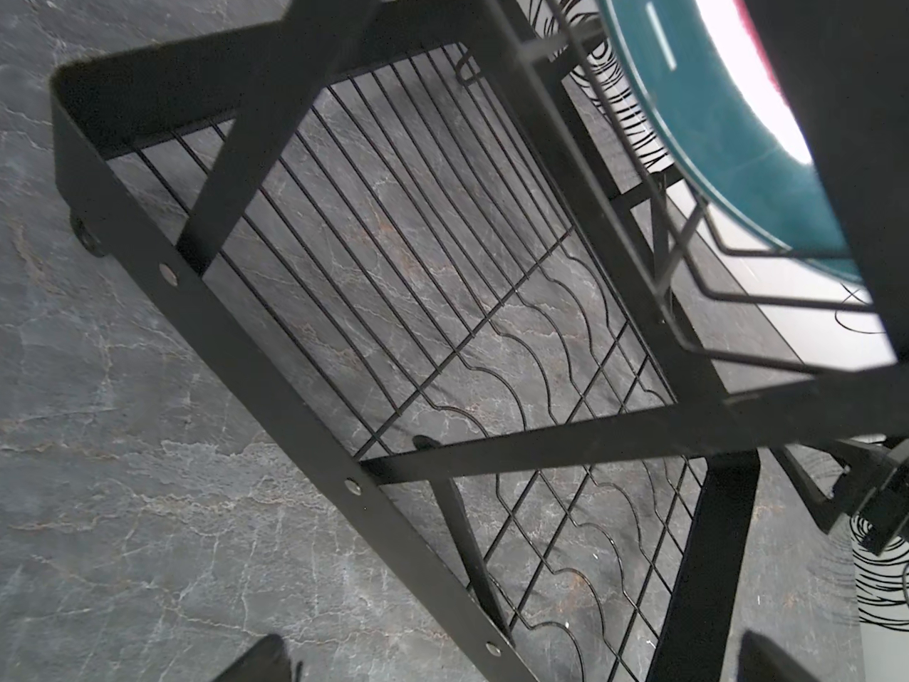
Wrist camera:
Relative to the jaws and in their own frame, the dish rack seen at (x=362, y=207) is 8.8cm left, 4.7cm up and 23.7cm forward.
